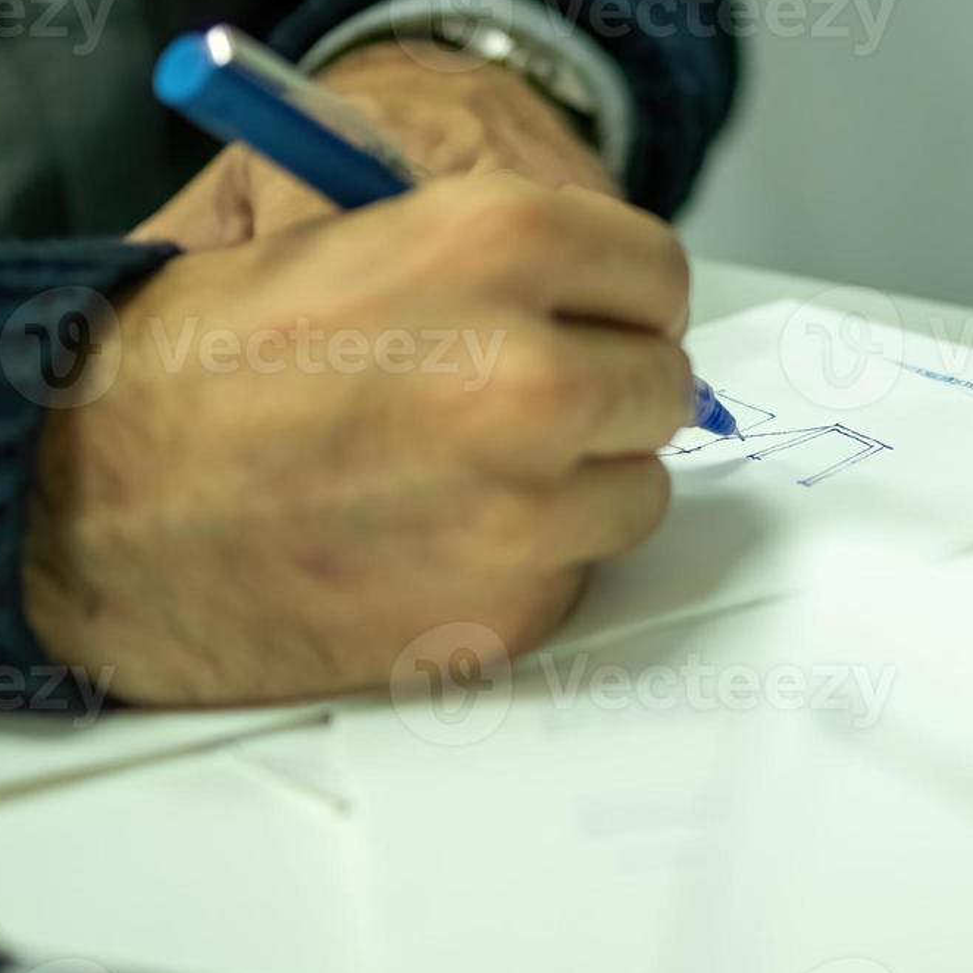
Q1. Estimate the distance between the camera and the blue ballpoint pen at pixel (302, 134).
A) 60.5 centimeters B) 100.4 centimeters C) 36.5 centimeters D) 166.5 centimeters
A1. C

Q2. What is the depth value of the point at (78, 839)?
A) 120.8 centimeters B) 60.7 centimeters C) 30.5 centimeters
A2. C

Q3. Tell me the distance between the camera and the point at (522, 817).
A) 42.1 centimeters B) 21.2 centimeters C) 29.9 centimeters
A3. C

Q4. checking depth order, the point at (594, 81) or the point at (540, 277) nearer the camera?
A) the point at (594, 81) B) the point at (540, 277)
A4. B

